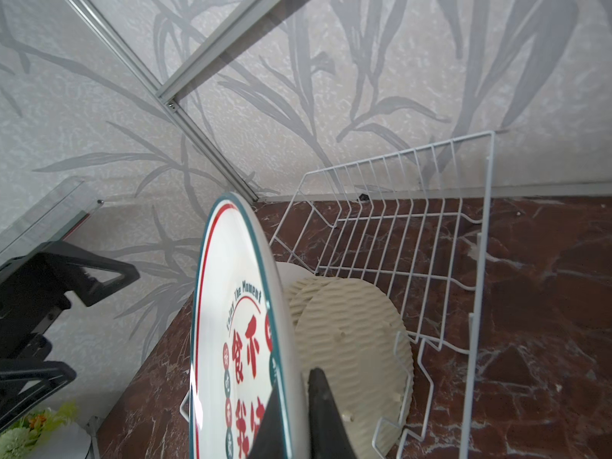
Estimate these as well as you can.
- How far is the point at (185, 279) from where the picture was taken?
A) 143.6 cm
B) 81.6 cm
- B) 81.6 cm
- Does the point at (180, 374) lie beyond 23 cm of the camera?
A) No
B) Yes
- B) Yes
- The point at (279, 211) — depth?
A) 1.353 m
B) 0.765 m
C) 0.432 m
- B) 0.765 m
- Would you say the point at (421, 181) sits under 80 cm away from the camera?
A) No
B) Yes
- B) Yes
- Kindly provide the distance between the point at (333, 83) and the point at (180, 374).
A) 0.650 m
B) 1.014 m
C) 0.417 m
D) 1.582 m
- A) 0.650 m
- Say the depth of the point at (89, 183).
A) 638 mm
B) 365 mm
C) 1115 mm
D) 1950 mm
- A) 638 mm
